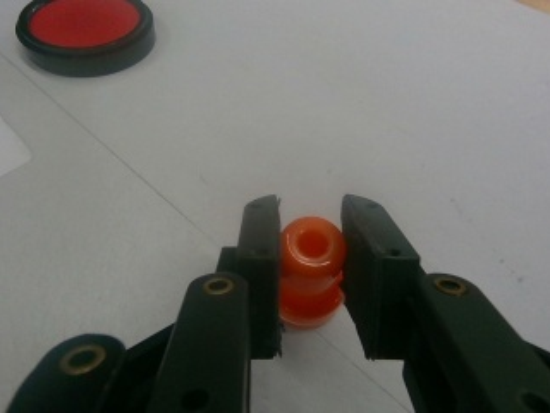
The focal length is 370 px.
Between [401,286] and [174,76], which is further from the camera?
[174,76]

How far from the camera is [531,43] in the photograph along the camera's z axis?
24.4 cm

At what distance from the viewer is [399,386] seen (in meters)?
0.118

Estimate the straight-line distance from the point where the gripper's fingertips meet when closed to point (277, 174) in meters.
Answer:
0.057

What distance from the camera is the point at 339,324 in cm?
12.8

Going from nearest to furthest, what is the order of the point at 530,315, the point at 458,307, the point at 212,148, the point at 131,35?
the point at 458,307 → the point at 530,315 → the point at 212,148 → the point at 131,35

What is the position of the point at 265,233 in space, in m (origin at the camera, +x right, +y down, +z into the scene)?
(-0.002, 0.006, 0.086)

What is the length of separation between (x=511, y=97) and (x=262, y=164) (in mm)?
153

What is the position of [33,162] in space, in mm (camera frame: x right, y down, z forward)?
(-103, -19, 158)

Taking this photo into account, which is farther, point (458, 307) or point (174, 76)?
point (174, 76)

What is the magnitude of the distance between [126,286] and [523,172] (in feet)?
0.600

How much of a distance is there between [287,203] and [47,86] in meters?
0.136

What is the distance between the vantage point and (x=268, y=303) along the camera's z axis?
3.03 inches

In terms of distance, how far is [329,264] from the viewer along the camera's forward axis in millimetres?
93

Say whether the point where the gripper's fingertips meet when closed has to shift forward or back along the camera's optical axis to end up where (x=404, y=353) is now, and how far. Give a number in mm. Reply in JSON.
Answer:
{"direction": "back", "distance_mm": 34}

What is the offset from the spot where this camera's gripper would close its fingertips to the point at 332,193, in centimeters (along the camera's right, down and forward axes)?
(1.5, -1.4, 4.8)

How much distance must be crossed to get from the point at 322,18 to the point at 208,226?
0.556 feet

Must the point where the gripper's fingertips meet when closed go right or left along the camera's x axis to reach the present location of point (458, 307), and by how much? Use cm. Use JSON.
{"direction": "right", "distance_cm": 2.2}

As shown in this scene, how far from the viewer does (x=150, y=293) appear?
130 mm

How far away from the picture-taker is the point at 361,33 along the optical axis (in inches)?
9.18

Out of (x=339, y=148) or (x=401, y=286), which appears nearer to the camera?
(x=401, y=286)

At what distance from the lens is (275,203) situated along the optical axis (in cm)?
10.2

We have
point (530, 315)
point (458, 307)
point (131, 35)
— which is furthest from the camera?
point (131, 35)

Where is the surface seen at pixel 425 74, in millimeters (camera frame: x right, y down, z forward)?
(87, -76, 214)

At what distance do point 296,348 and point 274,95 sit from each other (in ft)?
0.415

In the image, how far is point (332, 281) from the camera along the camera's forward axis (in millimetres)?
97

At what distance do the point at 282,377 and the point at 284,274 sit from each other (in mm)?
43
